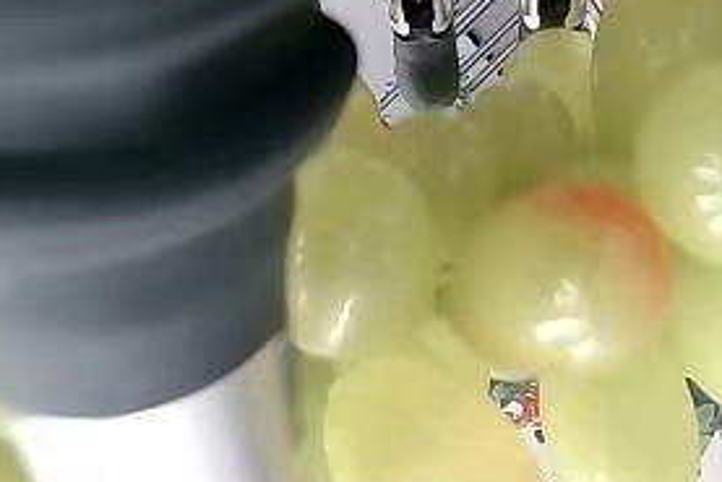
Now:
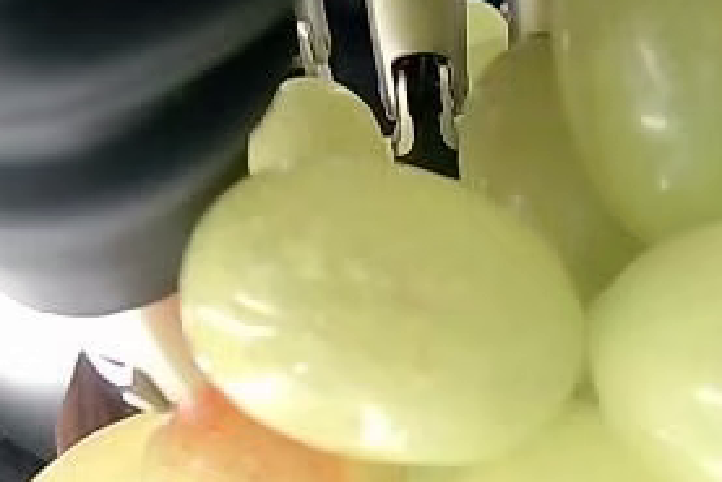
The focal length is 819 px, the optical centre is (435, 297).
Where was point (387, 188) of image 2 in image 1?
moved
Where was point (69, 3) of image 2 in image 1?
on the gripper
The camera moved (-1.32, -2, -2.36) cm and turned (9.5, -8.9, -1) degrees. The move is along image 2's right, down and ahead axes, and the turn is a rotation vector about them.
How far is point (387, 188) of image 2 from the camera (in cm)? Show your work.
In image 1: it moved, so can't triangulate
Depth: about 6.9 cm
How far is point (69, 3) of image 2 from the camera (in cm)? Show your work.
In image 1: it moves with the camera, so can't triangulate
Depth: about 5.2 cm
